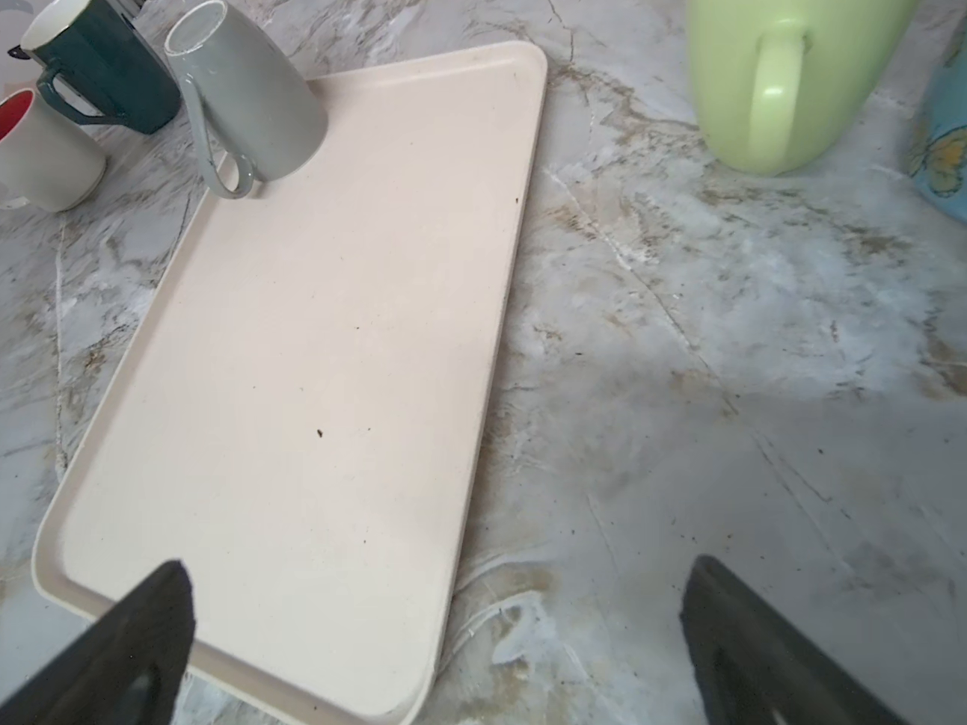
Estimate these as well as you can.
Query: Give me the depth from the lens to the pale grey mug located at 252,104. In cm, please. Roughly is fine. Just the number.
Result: 35
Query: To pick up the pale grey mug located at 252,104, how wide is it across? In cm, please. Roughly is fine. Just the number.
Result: 8
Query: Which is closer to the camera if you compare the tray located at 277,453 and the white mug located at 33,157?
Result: tray
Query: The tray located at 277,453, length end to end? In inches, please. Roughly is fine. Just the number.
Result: 16
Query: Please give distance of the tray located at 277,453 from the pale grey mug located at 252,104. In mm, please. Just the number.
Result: 223
